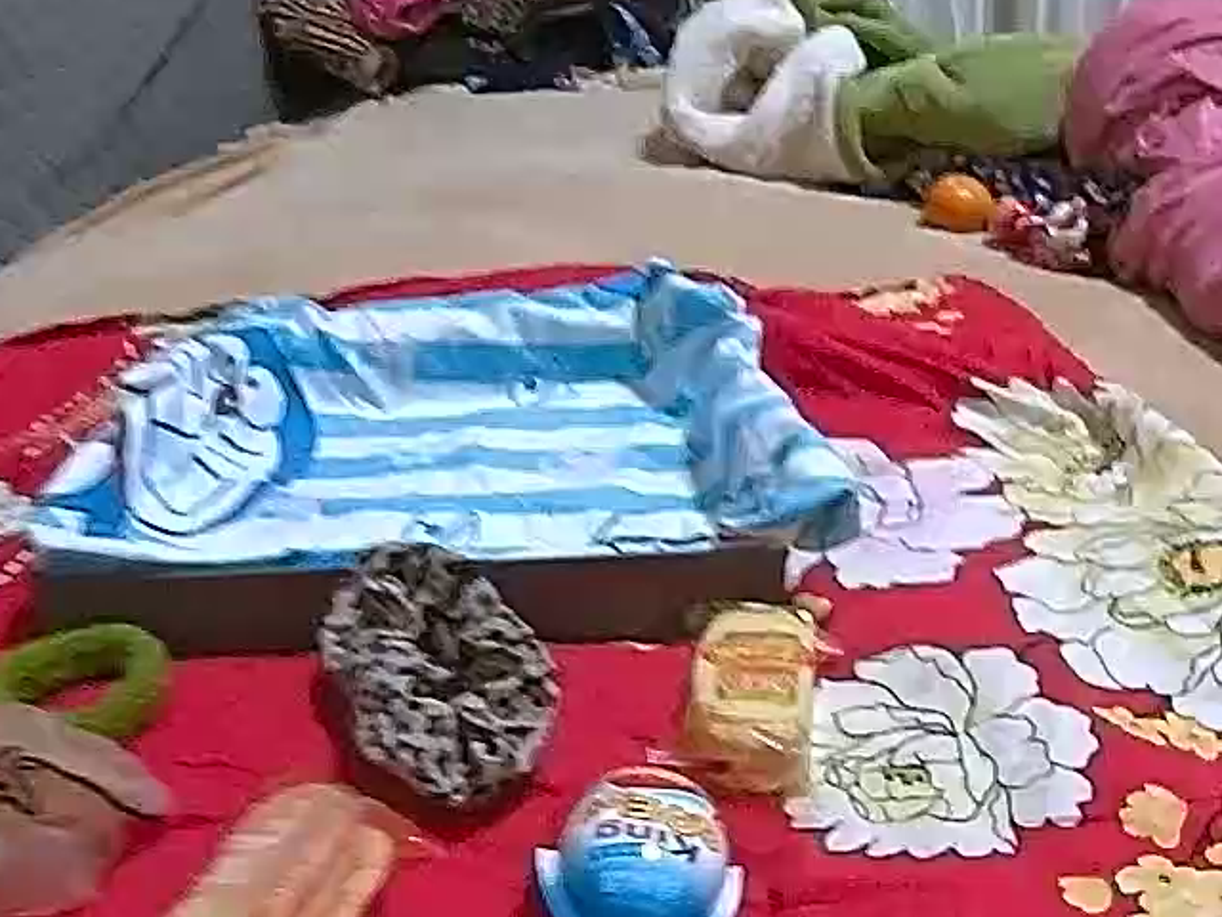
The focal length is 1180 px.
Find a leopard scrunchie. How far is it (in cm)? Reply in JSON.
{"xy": [440, 696], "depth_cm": 37.8}
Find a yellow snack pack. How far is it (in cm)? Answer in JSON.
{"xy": [755, 700], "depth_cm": 36.7}
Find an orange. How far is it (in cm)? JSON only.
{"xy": [961, 203], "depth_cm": 99.1}
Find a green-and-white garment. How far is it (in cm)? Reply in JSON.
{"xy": [865, 85], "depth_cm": 106.6}
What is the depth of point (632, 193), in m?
1.102
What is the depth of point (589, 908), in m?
0.286
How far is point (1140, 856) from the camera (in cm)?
31.6
